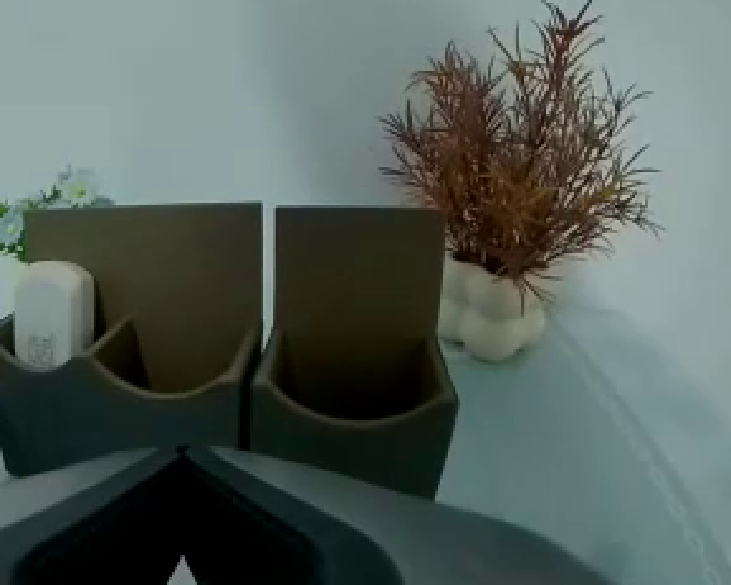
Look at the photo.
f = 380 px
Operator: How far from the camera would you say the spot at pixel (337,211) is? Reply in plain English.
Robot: Its depth is about 0.182 meters.
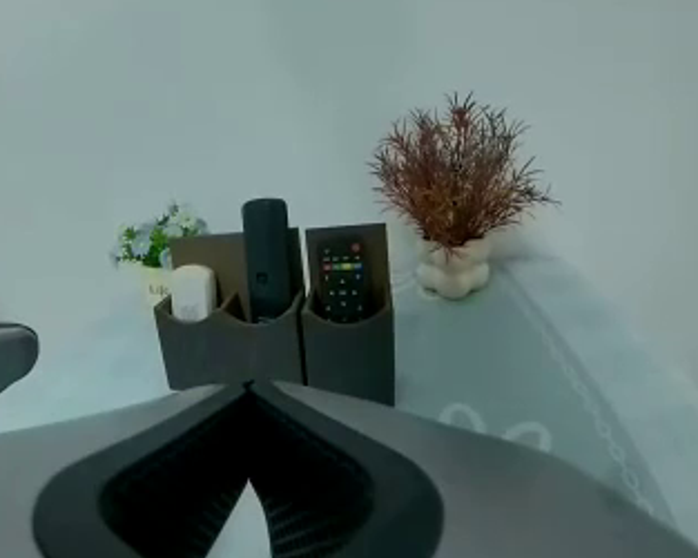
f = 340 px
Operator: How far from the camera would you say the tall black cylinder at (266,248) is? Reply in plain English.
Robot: Its depth is about 0.316 meters.
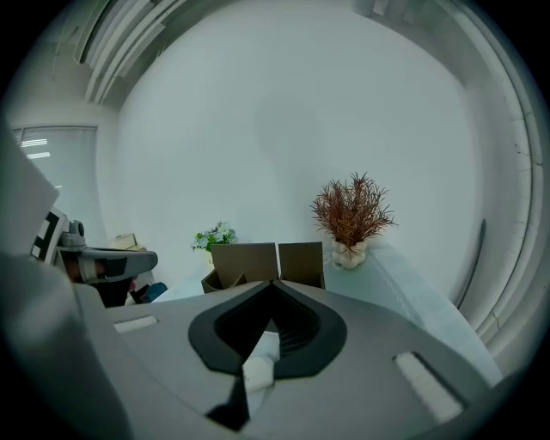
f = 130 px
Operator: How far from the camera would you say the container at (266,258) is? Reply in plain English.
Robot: Its depth is about 0.247 meters.
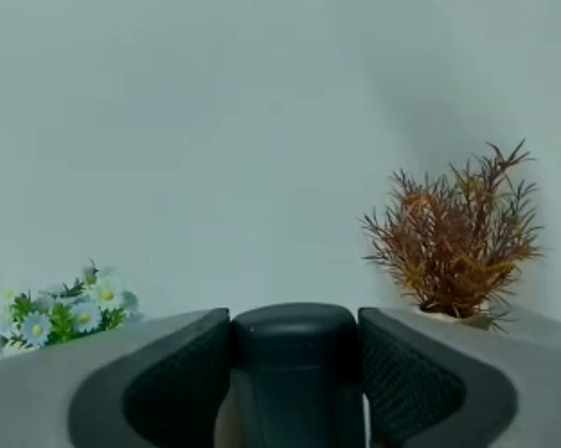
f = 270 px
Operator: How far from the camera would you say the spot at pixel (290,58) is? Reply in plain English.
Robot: Its depth is about 0.359 meters.
